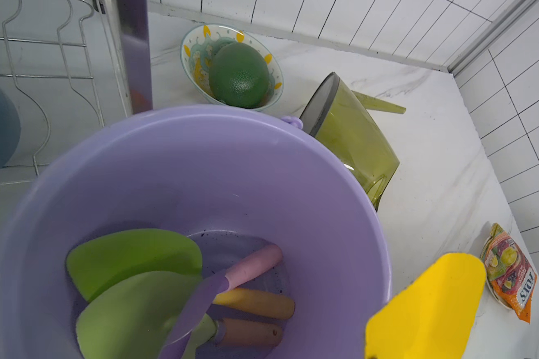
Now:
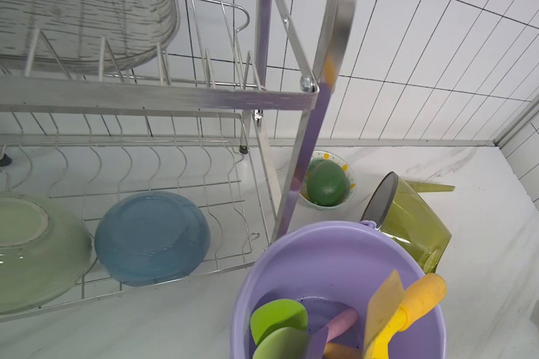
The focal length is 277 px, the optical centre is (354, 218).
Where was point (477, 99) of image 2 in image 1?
[438, 4]
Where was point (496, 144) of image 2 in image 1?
[450, 71]
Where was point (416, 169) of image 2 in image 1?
[362, 83]
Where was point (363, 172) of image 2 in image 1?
[296, 75]
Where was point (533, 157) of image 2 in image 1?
[486, 89]
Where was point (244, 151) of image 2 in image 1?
[100, 7]
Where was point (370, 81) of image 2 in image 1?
out of view
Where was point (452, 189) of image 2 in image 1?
[403, 111]
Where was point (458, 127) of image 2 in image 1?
[413, 42]
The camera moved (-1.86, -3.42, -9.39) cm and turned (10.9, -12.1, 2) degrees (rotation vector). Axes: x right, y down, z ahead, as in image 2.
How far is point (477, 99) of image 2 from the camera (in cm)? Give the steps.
Same point in image 1: (438, 4)
Lens distortion: small, but non-square pixels can throw off triangulation
Depth by eye ~ 69.1 cm
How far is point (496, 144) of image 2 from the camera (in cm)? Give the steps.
Same point in image 1: (450, 71)
Lens distortion: small, but non-square pixels can throw off triangulation
Depth by eye ~ 87.2 cm
